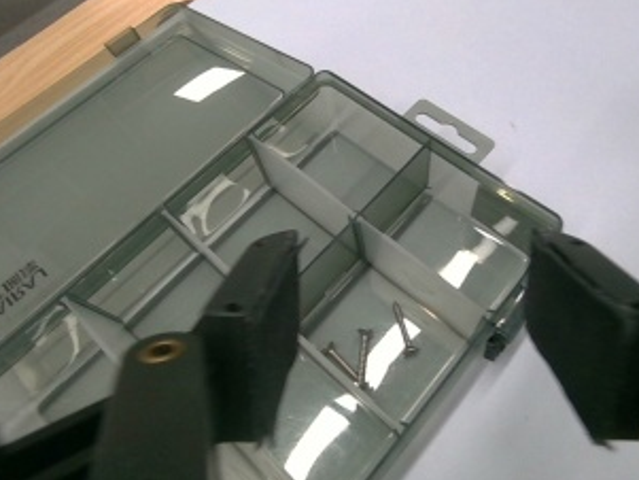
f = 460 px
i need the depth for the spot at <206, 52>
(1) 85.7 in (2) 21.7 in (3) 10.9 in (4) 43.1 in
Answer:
(3) 10.9 in
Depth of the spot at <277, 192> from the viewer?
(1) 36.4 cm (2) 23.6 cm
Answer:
(2) 23.6 cm
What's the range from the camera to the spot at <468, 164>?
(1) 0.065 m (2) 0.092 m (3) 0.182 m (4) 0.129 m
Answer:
(3) 0.182 m
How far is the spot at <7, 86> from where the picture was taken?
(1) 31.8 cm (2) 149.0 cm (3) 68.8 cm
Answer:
(1) 31.8 cm
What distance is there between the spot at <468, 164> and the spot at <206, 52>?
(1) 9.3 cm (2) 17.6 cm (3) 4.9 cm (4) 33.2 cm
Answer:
(2) 17.6 cm
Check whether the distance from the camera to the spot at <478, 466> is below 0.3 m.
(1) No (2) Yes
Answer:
(2) Yes
